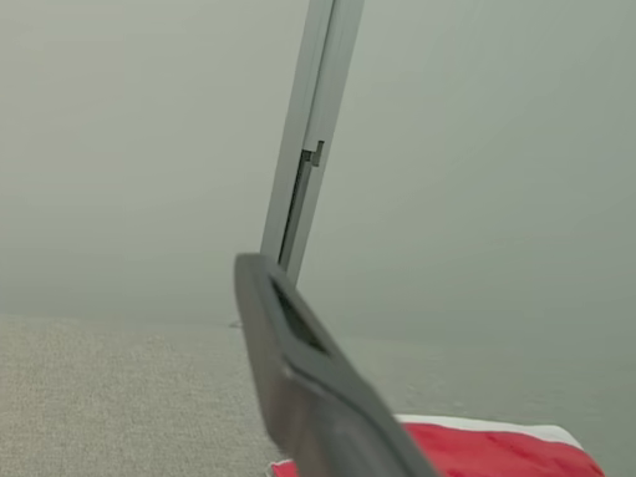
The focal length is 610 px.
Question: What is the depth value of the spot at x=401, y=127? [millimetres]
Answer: Roughly 861 millimeters from the viewpoint.

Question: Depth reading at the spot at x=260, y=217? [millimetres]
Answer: Estimated at 823 millimeters.

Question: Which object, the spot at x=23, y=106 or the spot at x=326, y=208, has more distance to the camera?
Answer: That would be the spot at x=326, y=208.

